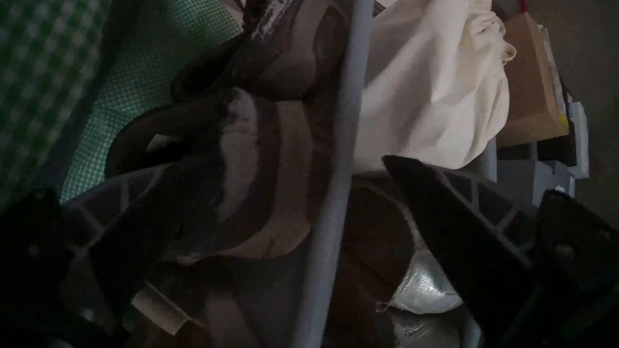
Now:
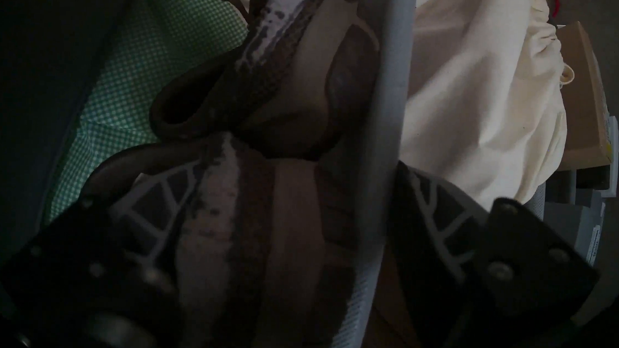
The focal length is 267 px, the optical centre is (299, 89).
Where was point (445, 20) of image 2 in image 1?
[407, 14]
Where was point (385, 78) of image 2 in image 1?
[353, 40]
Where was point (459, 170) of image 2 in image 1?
[419, 124]
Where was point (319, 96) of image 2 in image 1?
[309, 51]
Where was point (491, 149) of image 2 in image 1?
[441, 104]
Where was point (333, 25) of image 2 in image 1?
[317, 5]
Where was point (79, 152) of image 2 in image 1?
[91, 134]
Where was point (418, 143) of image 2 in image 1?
[387, 109]
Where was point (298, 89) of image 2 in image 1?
[295, 46]
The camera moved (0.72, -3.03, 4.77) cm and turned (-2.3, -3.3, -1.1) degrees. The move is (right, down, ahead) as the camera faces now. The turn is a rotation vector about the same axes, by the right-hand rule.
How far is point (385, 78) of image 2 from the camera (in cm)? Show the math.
In image 1: (353, 40)
Lens distortion: small
Corrected for the turn = (353, 40) rotated by (2.3, 3.3, 1.1) degrees = (371, 29)
Parallax in y = 29 - 78 = -49 px
Pixels from centre = 29 - 89 = -60 px
Depth = (focal length · move down - pixels from centre · move ahead) / parallax = (267 · (-3.03) - (-60) · 4.77) / (-49) = (-809.01 - (-286.2)) / (-49) = -522.81 / (-49) = 10.7 cm
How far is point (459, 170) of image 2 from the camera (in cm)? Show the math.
In image 1: (419, 124)
Lens distortion: too large to triangulate
Depth by eye ≈ 16.6 cm
